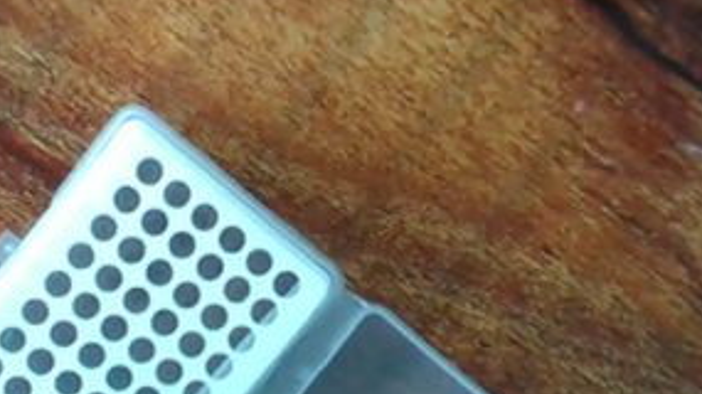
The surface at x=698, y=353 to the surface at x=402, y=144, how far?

Straight line: 132mm.

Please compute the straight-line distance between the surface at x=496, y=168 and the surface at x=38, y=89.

The distance is about 160mm.

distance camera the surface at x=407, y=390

Around 387mm.

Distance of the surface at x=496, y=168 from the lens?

Its depth is about 398mm.

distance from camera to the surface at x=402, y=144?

It's about 391mm away.

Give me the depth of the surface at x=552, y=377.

The camera is 406mm from the surface at x=552, y=377.

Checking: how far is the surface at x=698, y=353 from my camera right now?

The depth is 416mm.

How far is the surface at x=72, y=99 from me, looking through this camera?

Somewhere near 366mm.

